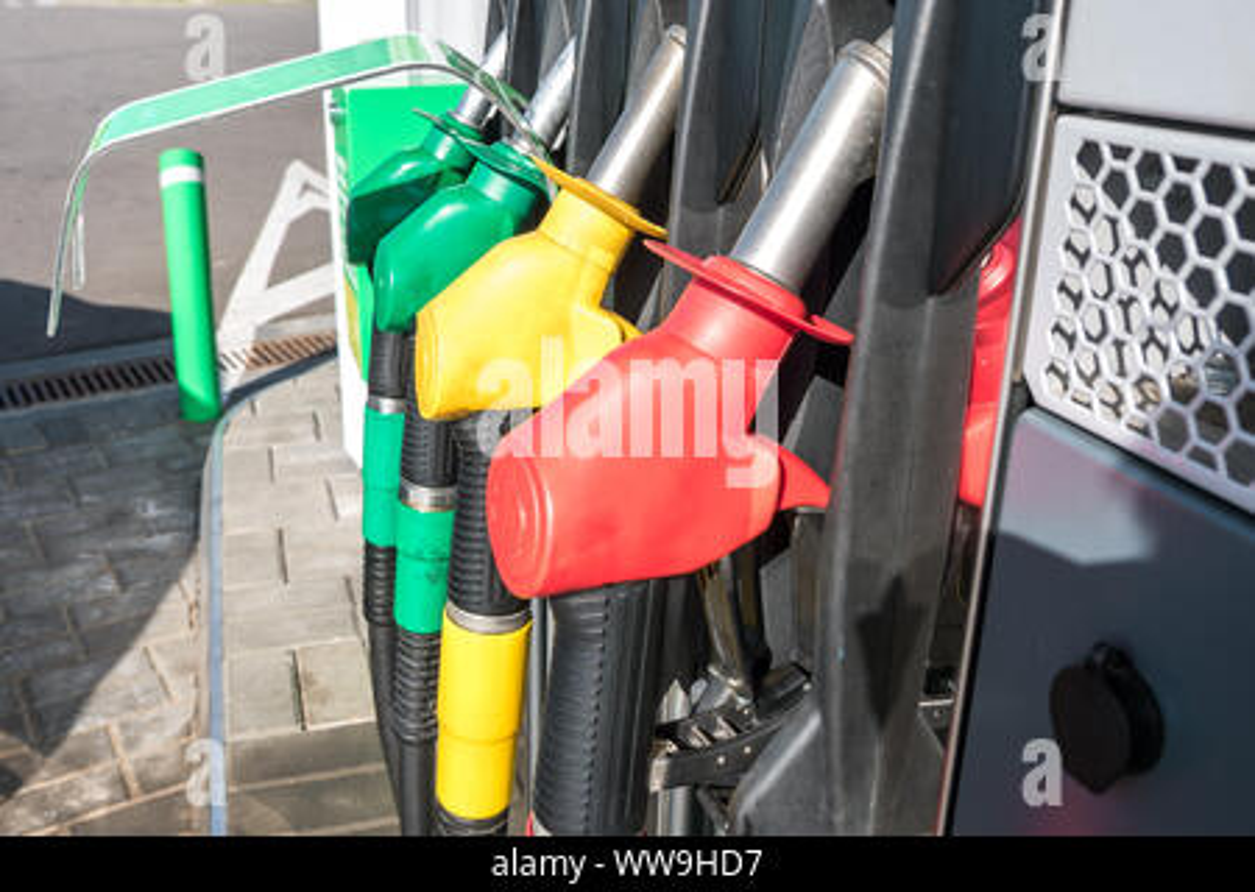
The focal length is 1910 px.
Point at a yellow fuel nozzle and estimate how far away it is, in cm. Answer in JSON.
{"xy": [550, 274], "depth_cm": 111.2}
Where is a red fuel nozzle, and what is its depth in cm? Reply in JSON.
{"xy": [656, 444], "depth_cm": 93.7}
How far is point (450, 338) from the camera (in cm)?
111.2
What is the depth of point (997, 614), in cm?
92.1
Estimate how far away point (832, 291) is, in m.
1.040
